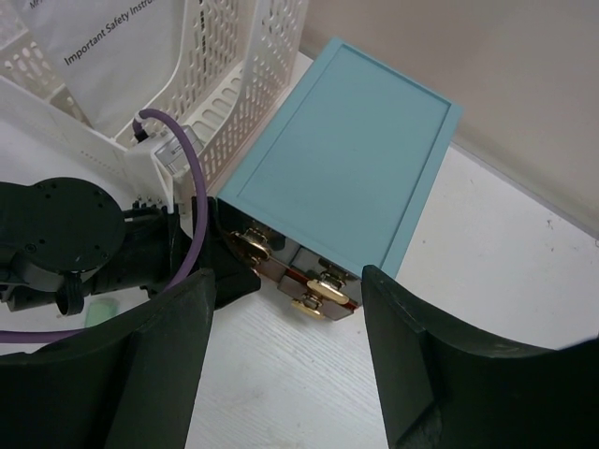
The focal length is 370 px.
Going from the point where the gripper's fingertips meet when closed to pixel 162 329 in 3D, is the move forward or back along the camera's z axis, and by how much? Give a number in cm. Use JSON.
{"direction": "back", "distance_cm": 5.7}

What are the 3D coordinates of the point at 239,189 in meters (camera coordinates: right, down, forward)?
(-0.052, -0.031, 0.308)

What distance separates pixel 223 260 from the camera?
1.113 feet

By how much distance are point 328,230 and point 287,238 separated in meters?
0.035

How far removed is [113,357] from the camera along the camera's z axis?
6.9 cm

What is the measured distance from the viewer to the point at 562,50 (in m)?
0.410

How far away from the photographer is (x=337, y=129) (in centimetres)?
35.2

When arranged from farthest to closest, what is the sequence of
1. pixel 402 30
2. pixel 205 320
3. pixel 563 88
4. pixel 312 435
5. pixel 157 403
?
pixel 402 30 → pixel 563 88 → pixel 312 435 → pixel 205 320 → pixel 157 403

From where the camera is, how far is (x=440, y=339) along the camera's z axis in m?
0.074

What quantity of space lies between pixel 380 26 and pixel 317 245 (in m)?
0.366

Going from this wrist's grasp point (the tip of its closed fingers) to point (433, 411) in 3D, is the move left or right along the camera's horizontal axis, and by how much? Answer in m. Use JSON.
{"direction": "right", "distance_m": 0.030}

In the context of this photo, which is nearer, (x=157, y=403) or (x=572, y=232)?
(x=157, y=403)

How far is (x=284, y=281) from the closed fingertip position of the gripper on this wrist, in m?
0.248

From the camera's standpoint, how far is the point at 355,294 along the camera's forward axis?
32.7 cm

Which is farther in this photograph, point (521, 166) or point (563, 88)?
point (521, 166)

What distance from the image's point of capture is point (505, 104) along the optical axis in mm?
493

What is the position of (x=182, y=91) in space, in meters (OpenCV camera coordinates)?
(-0.141, -0.162, 0.440)

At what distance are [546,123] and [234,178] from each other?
0.428m

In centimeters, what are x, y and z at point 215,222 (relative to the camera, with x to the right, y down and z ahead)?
(-7.4, -0.4, 31.9)

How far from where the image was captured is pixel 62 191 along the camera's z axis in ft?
0.677

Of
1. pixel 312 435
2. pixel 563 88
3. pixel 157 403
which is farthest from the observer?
pixel 563 88

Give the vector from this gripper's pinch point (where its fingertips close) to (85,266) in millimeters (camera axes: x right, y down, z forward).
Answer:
(-116, 3, 56)

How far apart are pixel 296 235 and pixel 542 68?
1.229 feet

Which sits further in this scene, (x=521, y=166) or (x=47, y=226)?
(x=521, y=166)

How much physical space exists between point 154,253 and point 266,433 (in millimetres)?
220

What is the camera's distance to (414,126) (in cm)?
37.0

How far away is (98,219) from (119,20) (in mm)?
210
